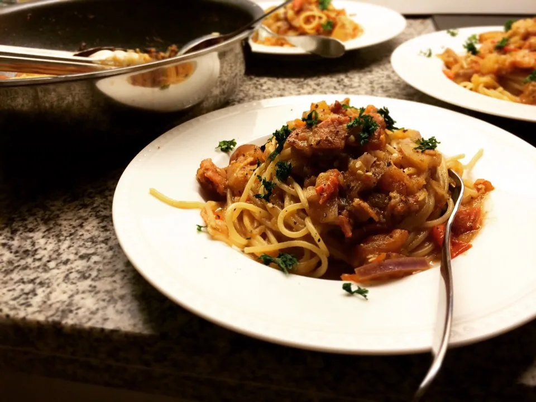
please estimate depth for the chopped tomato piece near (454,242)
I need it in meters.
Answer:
About 0.390 m.
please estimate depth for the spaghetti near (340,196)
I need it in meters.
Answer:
About 0.406 m.
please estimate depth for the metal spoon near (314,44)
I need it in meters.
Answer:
About 0.618 m.
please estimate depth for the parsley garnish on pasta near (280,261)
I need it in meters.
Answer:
About 0.364 m.
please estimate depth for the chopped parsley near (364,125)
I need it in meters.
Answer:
About 0.412 m.
